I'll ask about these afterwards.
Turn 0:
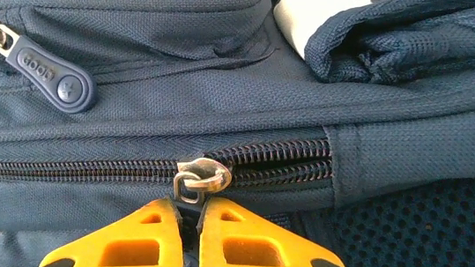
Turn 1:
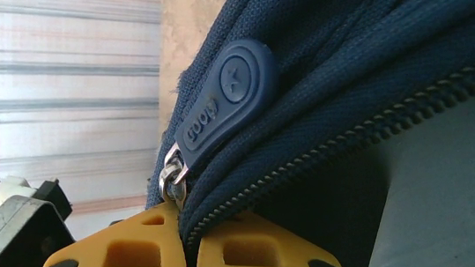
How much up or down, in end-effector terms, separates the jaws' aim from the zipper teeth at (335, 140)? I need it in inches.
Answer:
up: 1.6 inches
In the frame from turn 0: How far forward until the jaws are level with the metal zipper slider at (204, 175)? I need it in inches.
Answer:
about 0.3 inches
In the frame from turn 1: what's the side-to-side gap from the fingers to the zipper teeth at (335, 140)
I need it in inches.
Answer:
right: 0.9 inches
